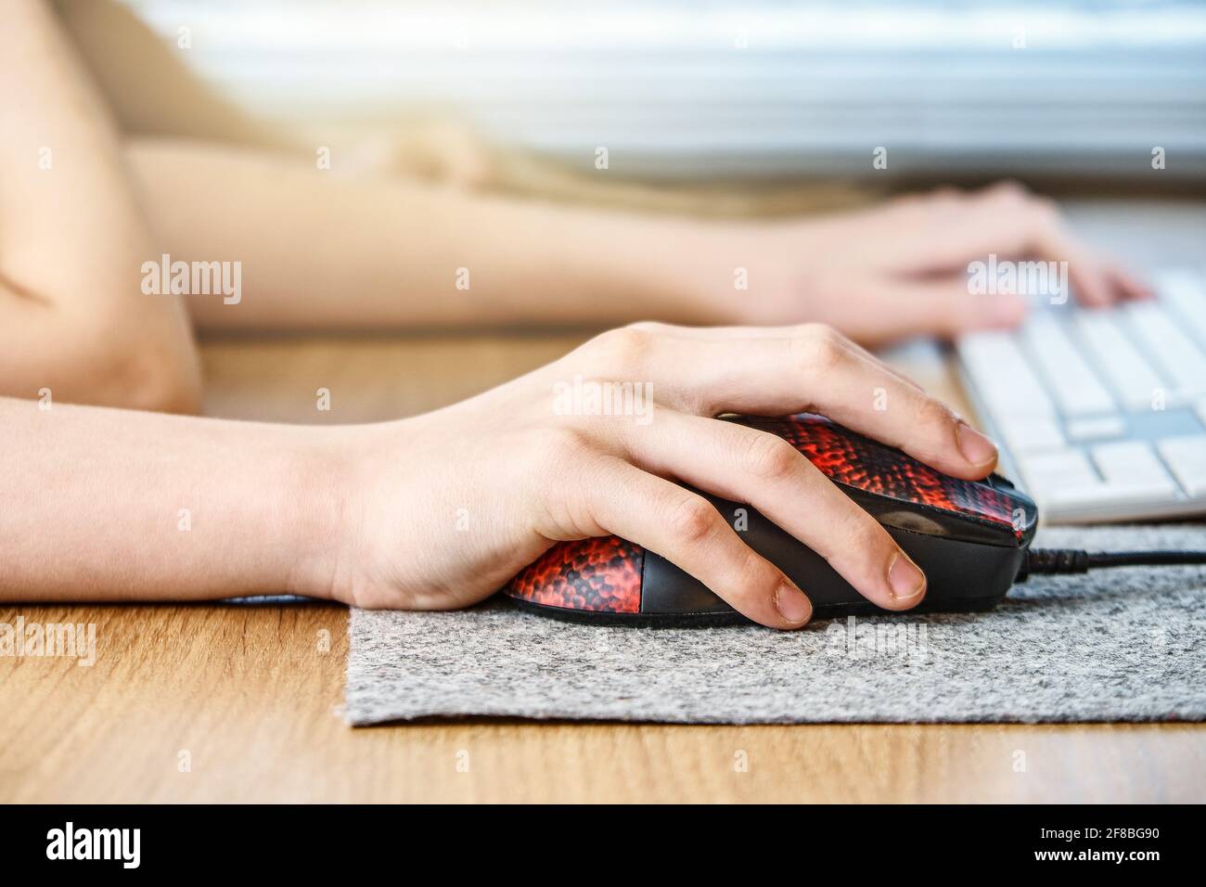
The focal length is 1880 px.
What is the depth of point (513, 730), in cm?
37.4
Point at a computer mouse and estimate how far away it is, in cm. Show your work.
Position in the image: (873, 480)
Endpoints: (505, 591), (1036, 508)
Apparent span = √((1036 − 505)² + (591 − 508)²) = 537 px
Physical span ≈ 11.8 cm
Distance = focal length × physical span ÷ apparent span = 1880 × 11.8 ÷ 537 = 41.3 cm
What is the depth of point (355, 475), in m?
0.42
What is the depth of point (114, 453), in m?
0.42
